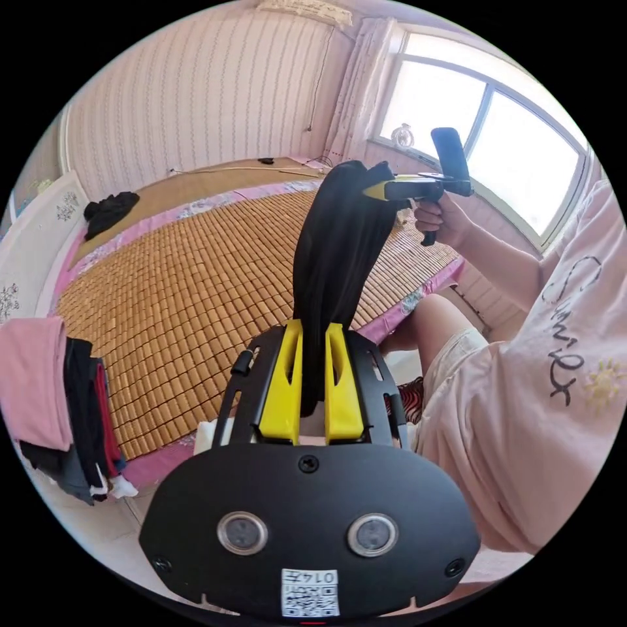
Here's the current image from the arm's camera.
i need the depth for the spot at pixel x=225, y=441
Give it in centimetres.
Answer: about 5.5 cm
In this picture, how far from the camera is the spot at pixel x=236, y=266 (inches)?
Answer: about 21.8 in
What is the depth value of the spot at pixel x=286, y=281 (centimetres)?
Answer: about 54.9 cm
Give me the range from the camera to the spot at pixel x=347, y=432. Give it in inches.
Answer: about 2.4 in
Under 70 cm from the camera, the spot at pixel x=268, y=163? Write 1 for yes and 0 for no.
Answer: 0
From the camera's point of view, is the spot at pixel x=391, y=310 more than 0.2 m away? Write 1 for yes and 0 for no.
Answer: 1
